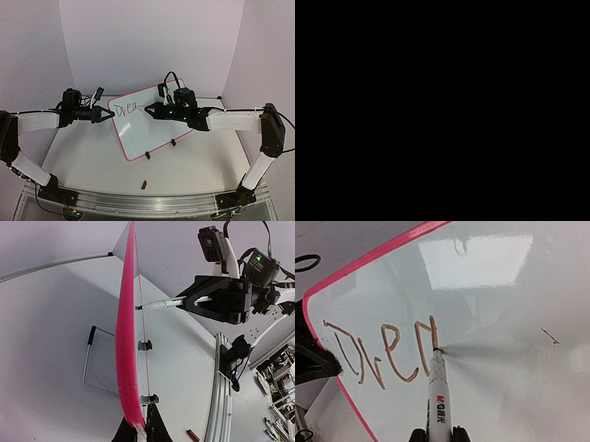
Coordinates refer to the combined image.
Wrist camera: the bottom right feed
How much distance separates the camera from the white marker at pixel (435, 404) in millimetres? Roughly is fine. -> 109 mm.
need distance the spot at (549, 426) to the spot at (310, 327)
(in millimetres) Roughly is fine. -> 197 mm.
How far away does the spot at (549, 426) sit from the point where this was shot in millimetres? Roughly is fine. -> 139 mm.
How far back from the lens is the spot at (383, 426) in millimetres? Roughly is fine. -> 213 mm.
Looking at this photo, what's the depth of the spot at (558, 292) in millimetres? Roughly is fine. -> 105 mm.
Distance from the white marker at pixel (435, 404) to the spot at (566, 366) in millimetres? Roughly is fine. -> 67 mm.
